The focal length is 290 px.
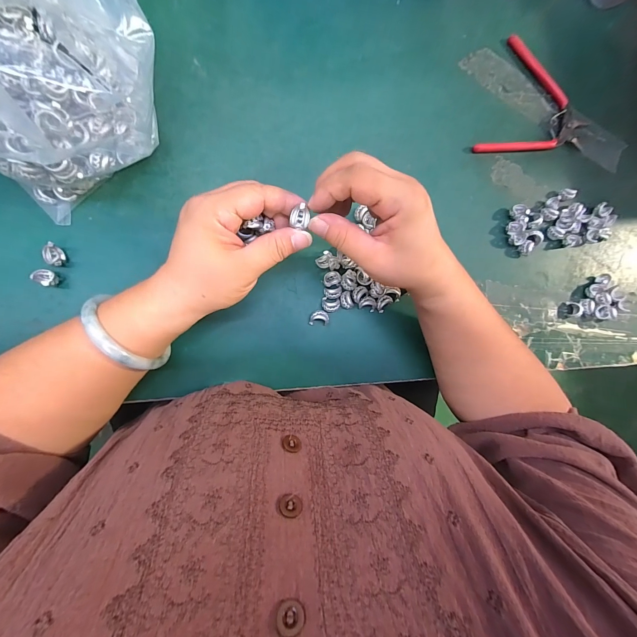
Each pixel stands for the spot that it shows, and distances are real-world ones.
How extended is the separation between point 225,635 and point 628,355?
486 millimetres

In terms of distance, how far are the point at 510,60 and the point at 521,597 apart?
0.487 metres

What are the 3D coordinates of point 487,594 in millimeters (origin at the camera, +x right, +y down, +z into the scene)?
(81, 132, 140)

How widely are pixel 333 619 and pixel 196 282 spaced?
19.2 cm

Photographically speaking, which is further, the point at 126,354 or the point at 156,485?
the point at 126,354

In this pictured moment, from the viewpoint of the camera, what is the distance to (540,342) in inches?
13.21

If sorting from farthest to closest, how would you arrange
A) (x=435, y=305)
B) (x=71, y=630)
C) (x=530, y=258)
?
1. (x=530, y=258)
2. (x=435, y=305)
3. (x=71, y=630)

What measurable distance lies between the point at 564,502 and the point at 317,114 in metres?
0.381

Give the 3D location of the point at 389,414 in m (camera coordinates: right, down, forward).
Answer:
(0.055, 0.075, 0.227)

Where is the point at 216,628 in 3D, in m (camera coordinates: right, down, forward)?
(-0.044, 0.133, 0.125)

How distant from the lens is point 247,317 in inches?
11.14

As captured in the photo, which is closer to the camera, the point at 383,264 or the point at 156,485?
the point at 156,485

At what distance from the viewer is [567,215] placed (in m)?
0.330

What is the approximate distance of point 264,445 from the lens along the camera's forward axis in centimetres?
18.9

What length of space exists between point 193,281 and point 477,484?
22.5 cm

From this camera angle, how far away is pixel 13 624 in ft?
0.378

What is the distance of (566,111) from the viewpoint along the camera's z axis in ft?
1.097

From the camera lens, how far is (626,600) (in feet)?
0.448

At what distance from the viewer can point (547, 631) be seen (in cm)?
13.2

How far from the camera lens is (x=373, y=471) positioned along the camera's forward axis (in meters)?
0.182

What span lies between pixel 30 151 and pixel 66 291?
10.8 centimetres

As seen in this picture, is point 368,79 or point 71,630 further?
point 368,79

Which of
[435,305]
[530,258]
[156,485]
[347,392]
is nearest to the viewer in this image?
[156,485]
